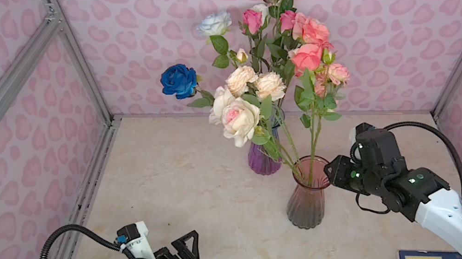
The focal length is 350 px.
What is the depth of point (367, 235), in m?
0.95
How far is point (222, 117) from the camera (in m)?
0.65
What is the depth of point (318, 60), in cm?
72.9
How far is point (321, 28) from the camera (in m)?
0.75
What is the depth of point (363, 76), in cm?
114.9
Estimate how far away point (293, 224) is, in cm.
94.6
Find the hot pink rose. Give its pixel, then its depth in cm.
(286, 19), 82.8 cm
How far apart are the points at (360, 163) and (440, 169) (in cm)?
52.6
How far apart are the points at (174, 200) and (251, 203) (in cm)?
22.6
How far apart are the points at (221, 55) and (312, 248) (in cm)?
54.9
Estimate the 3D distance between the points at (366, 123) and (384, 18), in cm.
43.1
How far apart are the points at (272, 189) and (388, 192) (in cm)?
49.4
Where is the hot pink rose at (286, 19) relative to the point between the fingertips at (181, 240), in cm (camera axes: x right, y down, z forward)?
23.7, -51.1, 7.1
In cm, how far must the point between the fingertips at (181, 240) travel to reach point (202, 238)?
19.8
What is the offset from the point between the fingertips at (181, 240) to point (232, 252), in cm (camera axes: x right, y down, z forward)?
10.2, 7.5, 15.7
